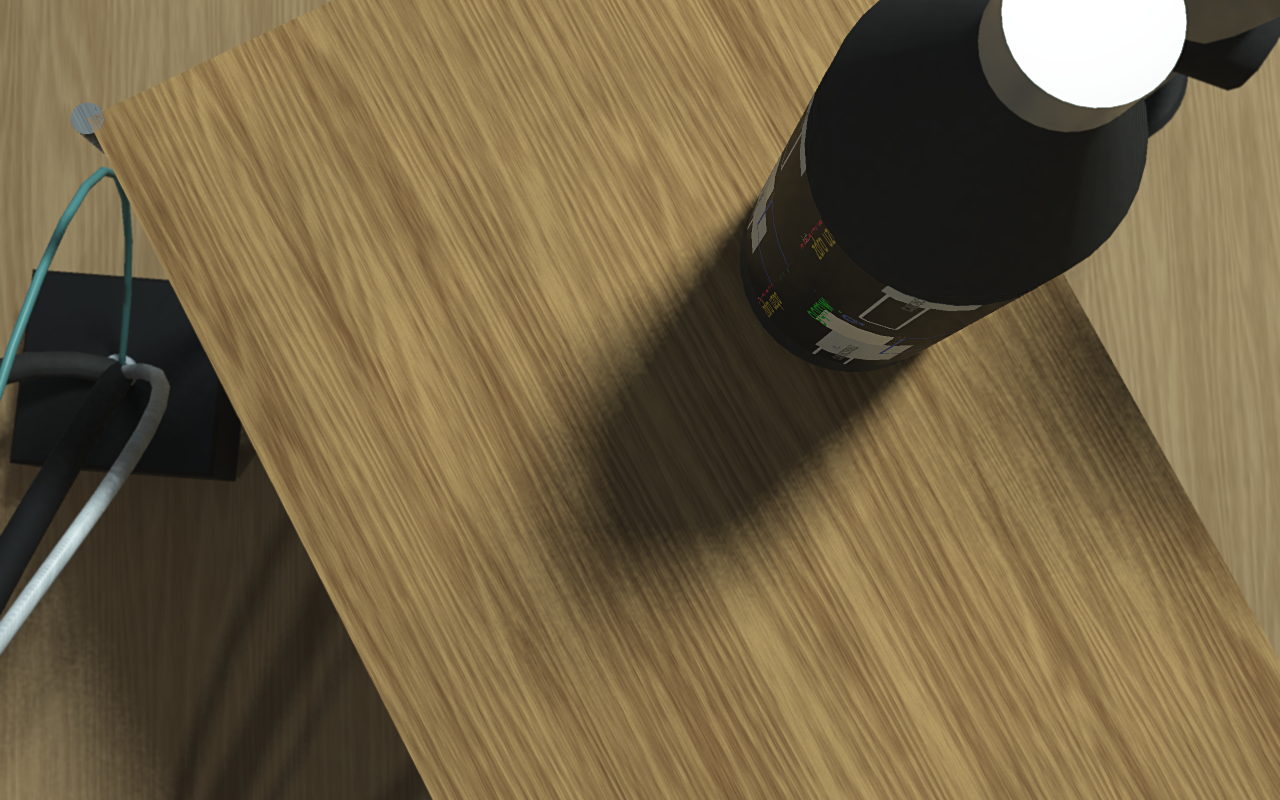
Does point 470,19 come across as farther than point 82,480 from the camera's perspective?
No

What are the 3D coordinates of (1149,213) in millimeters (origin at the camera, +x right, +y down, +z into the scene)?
(276, -101, 738)

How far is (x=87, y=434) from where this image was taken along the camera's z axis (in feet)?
1.921

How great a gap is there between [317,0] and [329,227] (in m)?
0.374

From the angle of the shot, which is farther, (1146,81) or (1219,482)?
(1219,482)

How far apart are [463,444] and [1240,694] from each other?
238 millimetres

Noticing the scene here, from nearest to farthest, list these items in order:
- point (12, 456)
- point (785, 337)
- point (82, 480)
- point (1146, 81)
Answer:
point (1146, 81)
point (785, 337)
point (12, 456)
point (82, 480)

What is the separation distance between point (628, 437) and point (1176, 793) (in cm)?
18.9

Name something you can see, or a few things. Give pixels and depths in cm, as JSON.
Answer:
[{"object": "bottle", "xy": [952, 169], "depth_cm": 25.0}]

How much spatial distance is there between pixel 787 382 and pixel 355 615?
0.142m

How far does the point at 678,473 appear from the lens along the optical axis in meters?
0.397

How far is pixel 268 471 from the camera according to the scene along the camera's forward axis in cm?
39.1

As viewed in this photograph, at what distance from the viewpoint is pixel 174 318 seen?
65.7cm

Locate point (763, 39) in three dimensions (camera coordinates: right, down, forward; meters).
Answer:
(0.037, -0.109, 0.412)

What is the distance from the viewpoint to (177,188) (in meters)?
0.398

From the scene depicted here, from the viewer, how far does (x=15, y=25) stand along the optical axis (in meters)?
0.716

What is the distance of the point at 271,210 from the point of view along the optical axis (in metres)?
0.399

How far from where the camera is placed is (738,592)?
15.52 inches
